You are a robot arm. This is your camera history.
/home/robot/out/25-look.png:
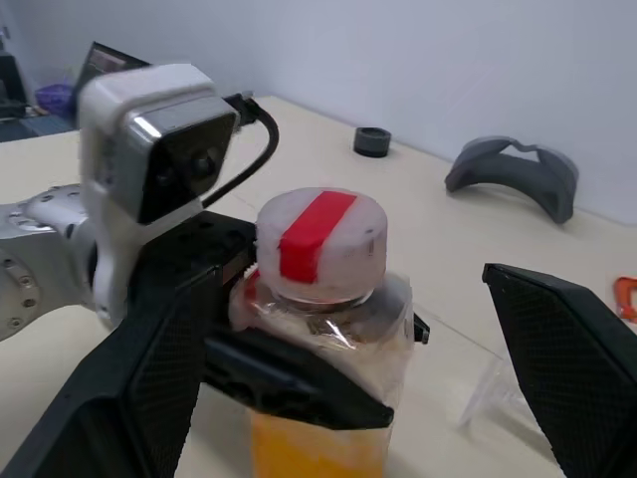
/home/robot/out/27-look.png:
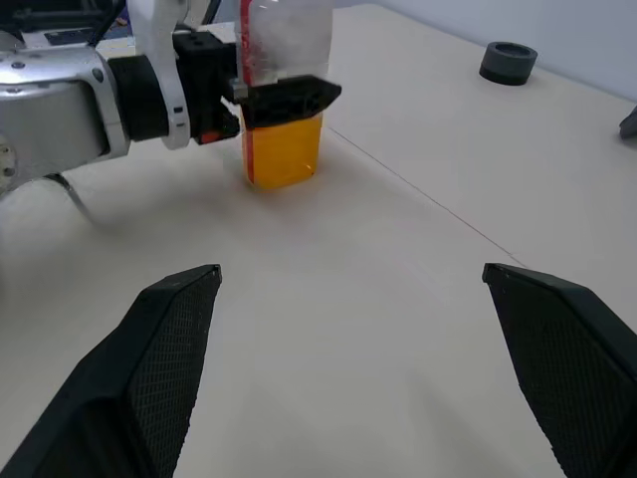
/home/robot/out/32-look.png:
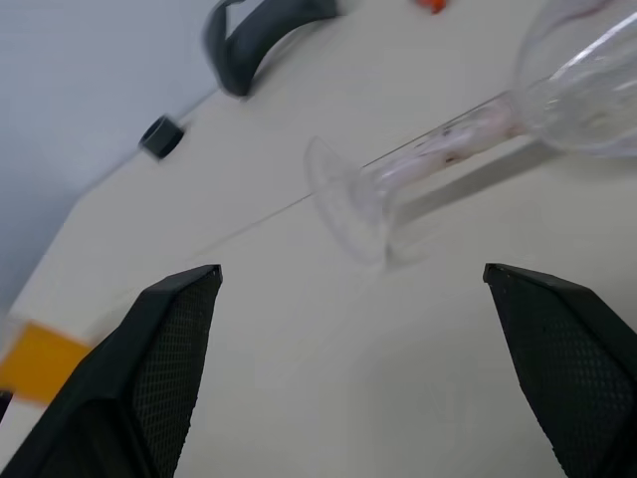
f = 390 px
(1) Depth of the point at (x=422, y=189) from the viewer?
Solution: 21.9 cm
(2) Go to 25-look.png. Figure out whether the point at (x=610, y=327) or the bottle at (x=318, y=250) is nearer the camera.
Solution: The point at (x=610, y=327)
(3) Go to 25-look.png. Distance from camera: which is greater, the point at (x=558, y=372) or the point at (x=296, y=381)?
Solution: The point at (x=296, y=381)
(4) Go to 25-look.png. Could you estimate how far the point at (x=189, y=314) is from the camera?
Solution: 8.0 cm
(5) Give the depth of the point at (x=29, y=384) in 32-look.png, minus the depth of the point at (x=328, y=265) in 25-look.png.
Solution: 19.3 cm
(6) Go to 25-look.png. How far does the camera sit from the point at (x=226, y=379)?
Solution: 12.3 cm
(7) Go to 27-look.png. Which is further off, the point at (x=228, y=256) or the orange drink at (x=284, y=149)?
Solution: The orange drink at (x=284, y=149)
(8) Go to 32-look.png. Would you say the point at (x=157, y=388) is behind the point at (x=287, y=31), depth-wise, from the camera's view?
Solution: No
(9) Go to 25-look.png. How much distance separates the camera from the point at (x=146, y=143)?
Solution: 11.6 cm
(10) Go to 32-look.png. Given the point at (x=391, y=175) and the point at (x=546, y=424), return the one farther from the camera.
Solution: The point at (x=391, y=175)
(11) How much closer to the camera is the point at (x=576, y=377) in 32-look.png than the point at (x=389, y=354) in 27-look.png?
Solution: 14.4 cm
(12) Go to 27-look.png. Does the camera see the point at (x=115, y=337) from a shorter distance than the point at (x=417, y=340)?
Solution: Yes
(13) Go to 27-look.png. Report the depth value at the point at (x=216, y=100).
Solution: 25.3 cm
